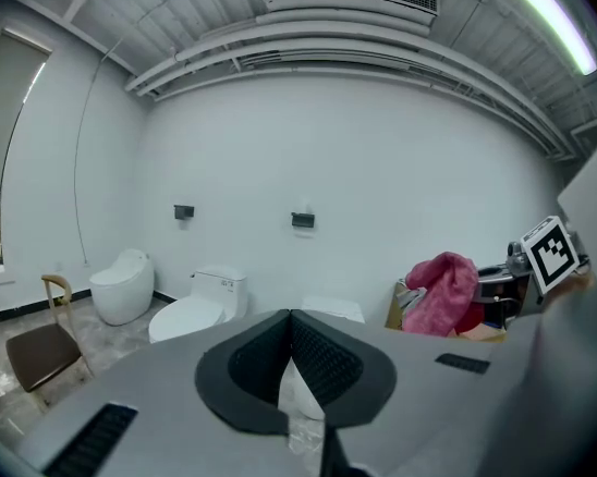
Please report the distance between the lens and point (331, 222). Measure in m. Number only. 1.2
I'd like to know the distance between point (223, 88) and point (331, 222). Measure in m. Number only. 1.8
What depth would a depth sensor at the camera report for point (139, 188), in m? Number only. 1.4
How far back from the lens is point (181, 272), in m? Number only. 1.4
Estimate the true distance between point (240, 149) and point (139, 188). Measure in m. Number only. 1.4
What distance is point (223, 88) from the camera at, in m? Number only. 1.2
